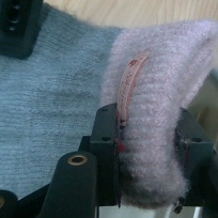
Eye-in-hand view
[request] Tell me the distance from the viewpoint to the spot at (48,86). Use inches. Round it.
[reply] About 5 in.
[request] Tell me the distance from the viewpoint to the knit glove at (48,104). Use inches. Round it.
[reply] About 5 in.
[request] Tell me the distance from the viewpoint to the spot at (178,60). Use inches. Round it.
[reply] About 4 in.
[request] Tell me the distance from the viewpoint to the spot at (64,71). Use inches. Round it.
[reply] About 5 in.
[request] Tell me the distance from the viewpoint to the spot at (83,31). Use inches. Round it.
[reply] About 5 in.
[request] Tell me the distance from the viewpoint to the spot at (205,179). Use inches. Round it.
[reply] About 3 in.
